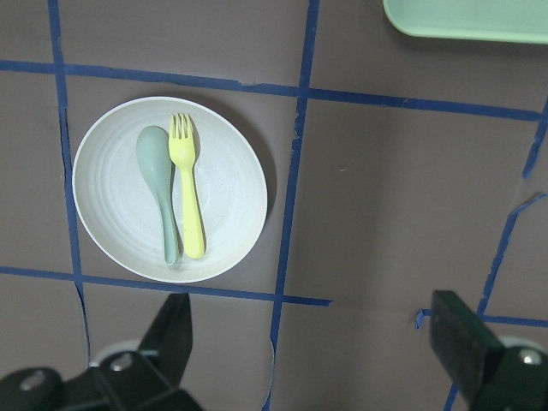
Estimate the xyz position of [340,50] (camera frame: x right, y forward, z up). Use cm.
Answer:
(5.6, 37.8, 14.4)

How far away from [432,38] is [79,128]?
1.179 feet

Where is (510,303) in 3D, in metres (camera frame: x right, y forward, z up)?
(0.268, 0.467, -0.116)

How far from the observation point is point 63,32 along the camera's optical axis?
380 millimetres

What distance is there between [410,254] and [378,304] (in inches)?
2.85

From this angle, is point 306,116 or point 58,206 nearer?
point 306,116

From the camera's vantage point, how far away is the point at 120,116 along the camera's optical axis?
0.386 metres

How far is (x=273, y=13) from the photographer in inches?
14.51

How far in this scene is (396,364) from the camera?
1.647ft

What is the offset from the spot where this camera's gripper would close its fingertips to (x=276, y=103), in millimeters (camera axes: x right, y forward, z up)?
(-15, 238, 139)

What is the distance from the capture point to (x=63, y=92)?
400 mm

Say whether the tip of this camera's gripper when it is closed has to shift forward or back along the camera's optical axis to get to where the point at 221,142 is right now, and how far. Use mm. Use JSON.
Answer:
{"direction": "forward", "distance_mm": 246}

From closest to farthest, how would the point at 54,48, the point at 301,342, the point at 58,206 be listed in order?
the point at 54,48 < the point at 58,206 < the point at 301,342

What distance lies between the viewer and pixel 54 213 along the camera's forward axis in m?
0.446

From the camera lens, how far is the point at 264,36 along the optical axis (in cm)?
37.6

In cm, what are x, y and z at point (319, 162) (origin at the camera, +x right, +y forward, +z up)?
(4.0, 41.6, 4.3)

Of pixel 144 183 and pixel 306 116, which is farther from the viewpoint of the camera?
pixel 144 183

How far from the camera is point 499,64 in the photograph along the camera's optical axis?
0.377 meters

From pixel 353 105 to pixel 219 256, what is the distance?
212 mm

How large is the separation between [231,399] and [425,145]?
40.3cm

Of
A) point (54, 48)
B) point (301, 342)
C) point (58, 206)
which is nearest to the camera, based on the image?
point (54, 48)

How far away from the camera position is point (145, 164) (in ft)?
1.325

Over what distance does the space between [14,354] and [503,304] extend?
24.17 inches

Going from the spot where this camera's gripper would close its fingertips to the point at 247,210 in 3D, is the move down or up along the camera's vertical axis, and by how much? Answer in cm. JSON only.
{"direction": "up", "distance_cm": 3.2}

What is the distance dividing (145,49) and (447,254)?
38.2 centimetres

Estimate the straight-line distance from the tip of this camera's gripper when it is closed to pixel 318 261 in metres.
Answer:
0.300
